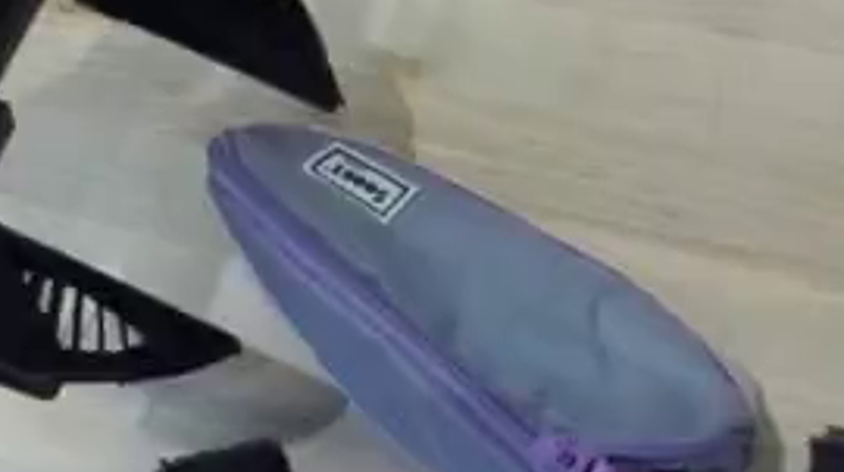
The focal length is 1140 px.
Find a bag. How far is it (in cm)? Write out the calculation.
Location: (498, 348)
Opposite edges: (414, 454), (538, 233)
Apparent span = sqrt((538 - 414)^2 + (454 - 233)^2) = 253 px
Real span ≈ 8.8 cm
Depth = focal length * real span / apparent span = 1140 * 8.8 / 253 = 39.7 cm
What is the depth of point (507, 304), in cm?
37.9
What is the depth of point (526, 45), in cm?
46.9
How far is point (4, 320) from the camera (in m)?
0.345
